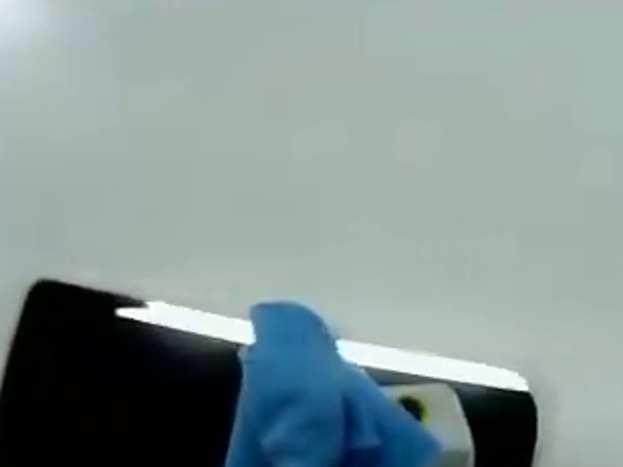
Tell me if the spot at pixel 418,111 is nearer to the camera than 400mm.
yes
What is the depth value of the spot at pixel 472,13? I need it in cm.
19.4cm
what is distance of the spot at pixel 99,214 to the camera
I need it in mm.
191mm
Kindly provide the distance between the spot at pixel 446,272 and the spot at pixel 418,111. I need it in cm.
7.2cm
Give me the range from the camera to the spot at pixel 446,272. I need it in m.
0.143m
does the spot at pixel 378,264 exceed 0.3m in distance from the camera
no
